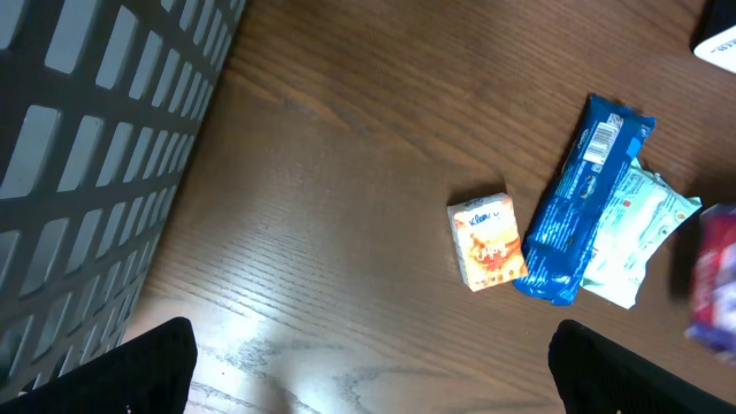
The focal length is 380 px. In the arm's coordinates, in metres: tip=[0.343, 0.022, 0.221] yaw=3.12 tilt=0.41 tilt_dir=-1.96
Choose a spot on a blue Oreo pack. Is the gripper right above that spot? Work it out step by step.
Blue Oreo pack: at (614, 131)
Where the gripper would land: (326, 226)
Offset right in the image ≈ 0.242 m
Offset up in the image ≈ 0.085 m
Image right, in the arm's axes = (cos(yaw), sin(yaw)) = (cos(3.12), sin(3.12)) = (-1.000, 0.022)
Image up, in the arm's axes = (-sin(yaw), cos(yaw)) = (-0.022, -1.000)
Move = offset right * image right + offset up * image up = 0.242 * (-1.000, 0.022) + 0.085 * (-0.022, -1.000) = (-0.244, -0.080) m
New position = tip + move = (0.343, 0.022) + (-0.244, -0.080) = (0.099, -0.058) m
Distance to move = sqrt((-0.244)^2 + (-0.080)^2) = 0.257 m
Lined up (within 0.02 m)? 0.257 >= 0.02, so no
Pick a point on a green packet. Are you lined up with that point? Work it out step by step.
Green packet: at (645, 212)
Where the gripper would land: (326, 226)
Offset right in the image ≈ 0.276 m
Offset up in the image ≈ 0.017 m
Image right, in the arm's axes = (cos(yaw), sin(yaw)) = (cos(3.12), sin(3.12)) = (-1.000, 0.022)
Image up, in the arm's axes = (-sin(yaw), cos(yaw)) = (-0.022, -1.000)
Move = offset right * image right + offset up * image up = 0.276 * (-1.000, 0.022) + 0.017 * (-0.022, -1.000) = (-0.276, -0.011) m
New position = tip + move = (0.343, 0.022) + (-0.276, -0.011) = (0.067, 0.011) m
Distance to move = sqrt((-0.276)^2 + (-0.011)^2) = 0.276 m
Lined up (within 0.02 m)? 0.276 >= 0.02, so no
